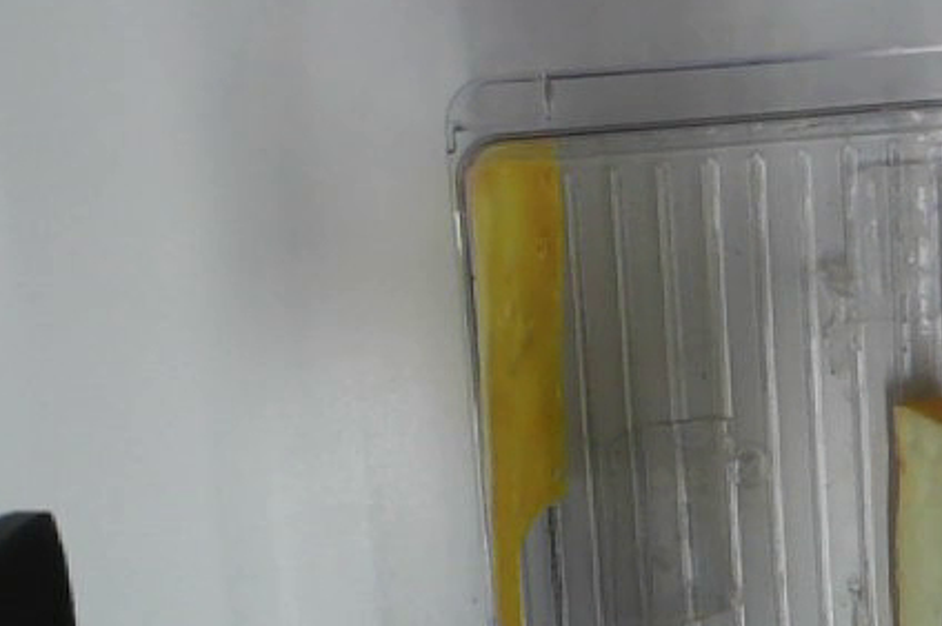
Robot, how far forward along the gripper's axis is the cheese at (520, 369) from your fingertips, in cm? about 12.0 centimetres
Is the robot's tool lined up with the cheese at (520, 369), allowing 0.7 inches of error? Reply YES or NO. NO
